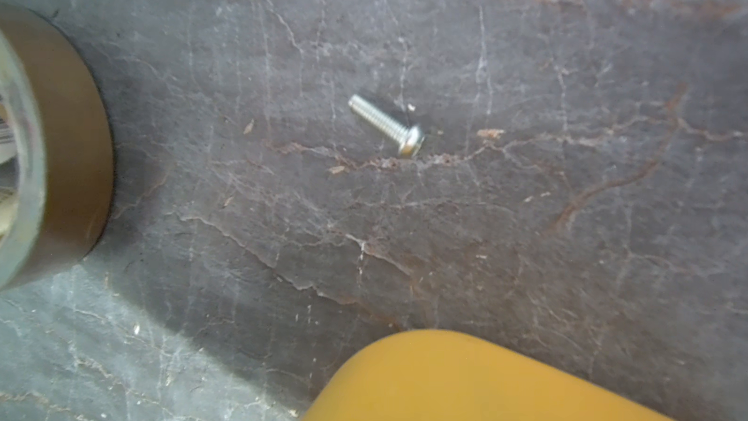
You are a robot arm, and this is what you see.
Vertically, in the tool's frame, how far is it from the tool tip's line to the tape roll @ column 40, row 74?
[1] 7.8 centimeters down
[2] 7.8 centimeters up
[2] 7.8 centimeters up
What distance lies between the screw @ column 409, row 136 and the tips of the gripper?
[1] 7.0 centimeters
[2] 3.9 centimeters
[1] 7.0 centimeters
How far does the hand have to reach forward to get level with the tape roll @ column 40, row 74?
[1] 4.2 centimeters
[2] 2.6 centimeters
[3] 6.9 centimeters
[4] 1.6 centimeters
[1] 4.2 centimeters
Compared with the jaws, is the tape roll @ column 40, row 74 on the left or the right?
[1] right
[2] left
[2] left
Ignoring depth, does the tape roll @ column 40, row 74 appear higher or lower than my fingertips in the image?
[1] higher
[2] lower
[1] higher
